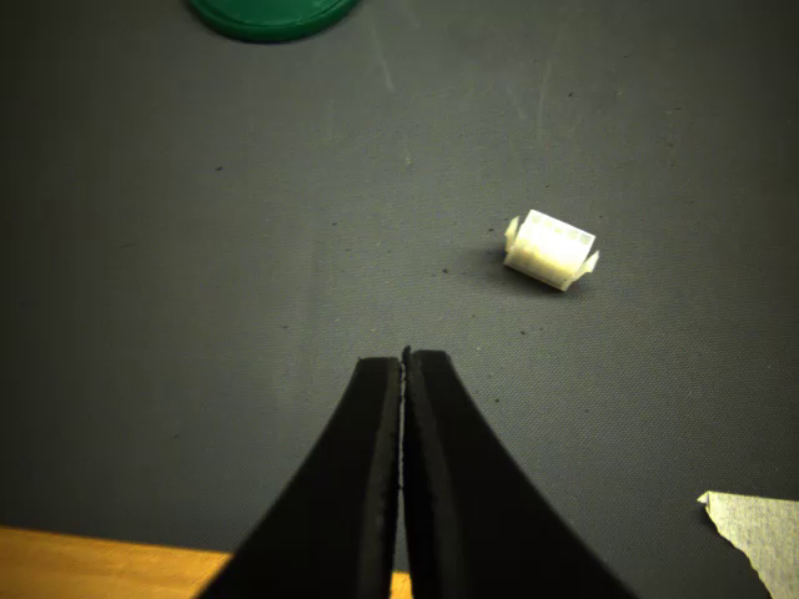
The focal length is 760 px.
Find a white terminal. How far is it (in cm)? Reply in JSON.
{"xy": [547, 248], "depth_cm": 21.1}
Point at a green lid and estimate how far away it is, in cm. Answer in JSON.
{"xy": [242, 19], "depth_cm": 26.2}
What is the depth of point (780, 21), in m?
0.26
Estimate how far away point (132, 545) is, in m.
0.20
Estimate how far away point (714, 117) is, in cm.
24.5
